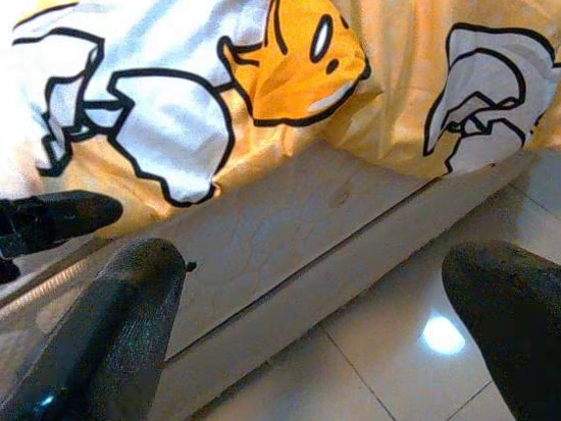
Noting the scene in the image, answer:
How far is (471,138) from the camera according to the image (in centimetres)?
48.1

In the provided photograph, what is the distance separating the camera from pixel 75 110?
296mm

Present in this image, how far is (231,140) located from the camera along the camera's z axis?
329 mm

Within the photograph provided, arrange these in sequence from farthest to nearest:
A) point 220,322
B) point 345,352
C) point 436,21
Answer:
point 345,352
point 220,322
point 436,21

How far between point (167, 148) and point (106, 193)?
56 millimetres

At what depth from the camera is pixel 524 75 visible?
0.409 m

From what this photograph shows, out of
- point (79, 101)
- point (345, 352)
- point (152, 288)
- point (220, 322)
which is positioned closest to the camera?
point (152, 288)

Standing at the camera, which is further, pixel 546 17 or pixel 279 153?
pixel 546 17

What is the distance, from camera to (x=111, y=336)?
0.064 meters

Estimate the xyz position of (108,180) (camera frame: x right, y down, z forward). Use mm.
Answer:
(-127, -21, 308)

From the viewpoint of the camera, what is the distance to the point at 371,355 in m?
0.745

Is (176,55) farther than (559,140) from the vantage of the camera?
No

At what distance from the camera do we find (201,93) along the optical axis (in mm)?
319

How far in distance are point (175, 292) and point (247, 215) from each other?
0.305 m

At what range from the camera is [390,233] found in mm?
644

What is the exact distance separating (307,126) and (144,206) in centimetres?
13.8

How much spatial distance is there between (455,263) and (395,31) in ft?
1.012

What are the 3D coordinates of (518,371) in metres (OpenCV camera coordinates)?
(0.045, 0.031, 0.077)

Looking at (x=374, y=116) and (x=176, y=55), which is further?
(x=374, y=116)

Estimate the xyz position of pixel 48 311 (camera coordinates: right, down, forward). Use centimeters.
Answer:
(-19.7, 8.6, 35.1)

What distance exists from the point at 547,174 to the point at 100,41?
91.8 centimetres

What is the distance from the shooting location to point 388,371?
0.725m

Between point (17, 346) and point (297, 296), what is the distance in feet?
1.155
